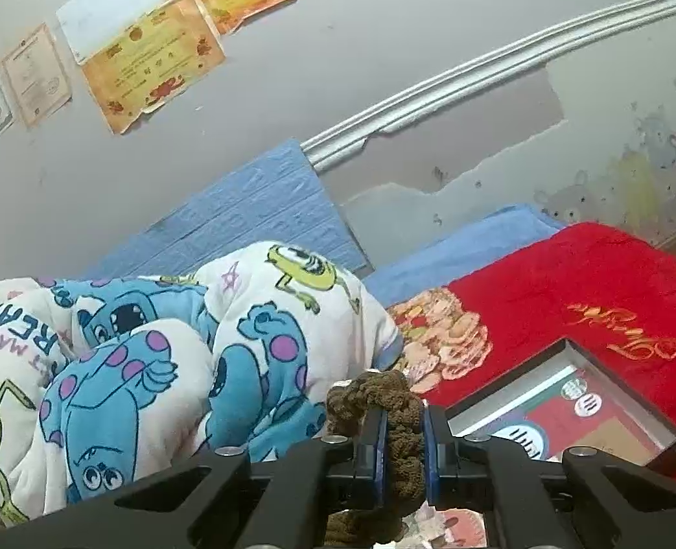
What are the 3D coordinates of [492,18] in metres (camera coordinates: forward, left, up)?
(1.170, -0.407, 0.726)

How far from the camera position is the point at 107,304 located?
0.751 metres

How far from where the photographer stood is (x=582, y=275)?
2.198 feet

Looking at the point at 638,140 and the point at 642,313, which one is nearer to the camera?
the point at 642,313

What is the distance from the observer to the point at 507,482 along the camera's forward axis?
0.074 m

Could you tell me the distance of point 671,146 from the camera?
1.268 meters

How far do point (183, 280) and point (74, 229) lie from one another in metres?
0.711

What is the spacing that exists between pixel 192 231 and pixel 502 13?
3.449 ft

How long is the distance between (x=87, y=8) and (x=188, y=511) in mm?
1493

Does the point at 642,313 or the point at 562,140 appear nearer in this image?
the point at 642,313

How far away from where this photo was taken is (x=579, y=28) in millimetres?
1174

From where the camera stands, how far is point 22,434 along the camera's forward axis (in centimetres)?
50.7

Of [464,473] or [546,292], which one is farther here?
[546,292]

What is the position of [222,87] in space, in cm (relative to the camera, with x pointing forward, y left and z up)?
(119.7, 31.7, 49.3)

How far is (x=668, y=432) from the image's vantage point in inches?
12.94

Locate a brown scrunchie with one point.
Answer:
(373, 398)

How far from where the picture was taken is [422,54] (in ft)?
3.918

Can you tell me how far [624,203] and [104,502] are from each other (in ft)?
5.176
